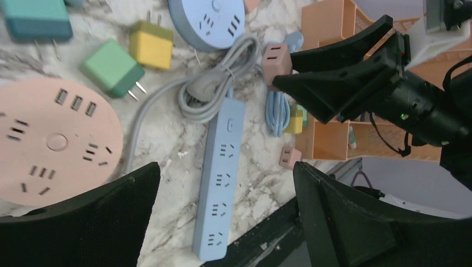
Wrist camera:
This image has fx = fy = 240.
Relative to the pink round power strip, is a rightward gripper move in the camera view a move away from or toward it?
away from

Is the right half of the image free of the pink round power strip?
yes

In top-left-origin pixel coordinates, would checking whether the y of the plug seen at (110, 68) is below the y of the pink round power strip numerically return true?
yes

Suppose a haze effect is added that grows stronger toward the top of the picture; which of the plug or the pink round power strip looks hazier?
the plug

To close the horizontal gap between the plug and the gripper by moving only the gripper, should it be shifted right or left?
left

